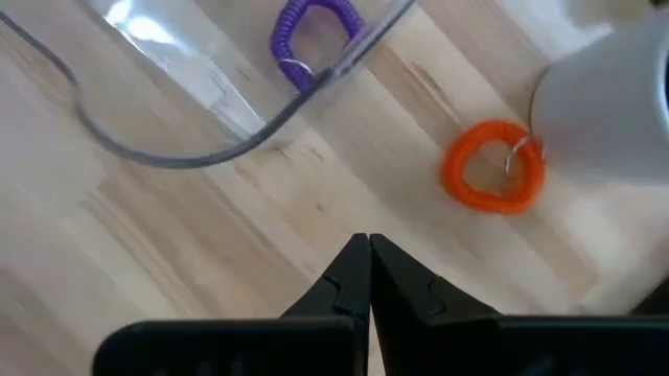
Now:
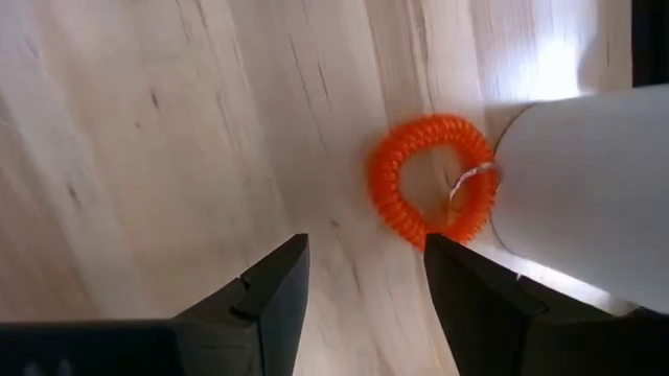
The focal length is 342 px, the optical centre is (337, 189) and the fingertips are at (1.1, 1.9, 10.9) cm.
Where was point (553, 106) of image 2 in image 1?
[565, 62]
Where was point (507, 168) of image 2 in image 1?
[543, 131]
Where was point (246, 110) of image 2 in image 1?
[362, 189]
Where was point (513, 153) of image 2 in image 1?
[542, 118]
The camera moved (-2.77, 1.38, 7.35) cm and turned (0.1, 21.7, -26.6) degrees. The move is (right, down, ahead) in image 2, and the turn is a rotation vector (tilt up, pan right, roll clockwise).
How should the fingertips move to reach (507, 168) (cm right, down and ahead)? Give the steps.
In image 1: (543, 131)
Lens distortion: small
With the camera's turn undone = (543, 131) rotated by (-0.1, -21.7, 26.6) degrees = (400, 197)
Parallax in x = 400 - 507 = -107 px
Pixels from centre = 400 - 337 = 63 px
Depth = (focal length × move right - pixels from centre × move ahead) / parallax = (342 × (-2.77) - 63 × 7.35) / (-107) = (-947.34 - 463.05) / (-107) = -1410.39 / (-107) = 13.2 cm
Right of the camera = (x - centre x) × depth / focal length = (507 - 337) × 13.2 / 342 = 6.6 cm
Down from the camera = (y - centre y) × depth / focal length = (168 - 189) × 13.2 / 342 = -0.8 cm
Offset = (right, down, depth) - fingertips = (6.6, -0.8, 13.2) - (1.1, 1.9, 10.9) = (5.5, -2.7, 2.3) cm
Between the fingers? no
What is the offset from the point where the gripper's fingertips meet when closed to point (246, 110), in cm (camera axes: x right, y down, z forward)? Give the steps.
In image 1: (362, 189)
Lens distortion: small
With the camera's turn undone = (362, 189) rotated by (-0.1, -21.7, 26.6) degrees = (231, 171)
Parallax in y = 171 - 110 = 61 px
Pixels from centre = 171 - 189 = -18 px
Depth = (focal length × move down - pixels from centre × move ahead) / parallax = (342 × 1.38 - (-18) × 7.35) / 61 = (471.96 - (-132.3)) / 61 = 604.26 / 61 = 9.9 cm
Right of the camera = (x - centre x) × depth / focal length = (246 - 337) × 9.9 / 342 = -2.6 cm
Down from the camera = (y - centre y) × depth / focal length = (110 - 189) × 9.9 / 342 = -2.3 cm
Offset = (right, down, depth) - fingertips = (-2.6, -2.3, 9.9) - (1.1, 1.9, 10.9) = (-3.7, -4.2, -1.0) cm
Between the fingers? no
